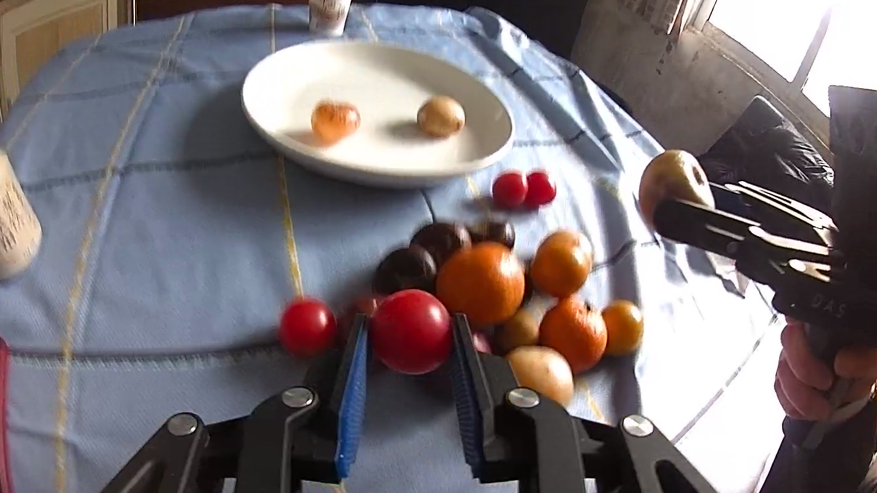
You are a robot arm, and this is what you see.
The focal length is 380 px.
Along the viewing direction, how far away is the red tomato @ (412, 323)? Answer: 11.0 cm
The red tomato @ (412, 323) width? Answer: 2.5 cm
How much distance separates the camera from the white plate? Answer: 40.6 cm
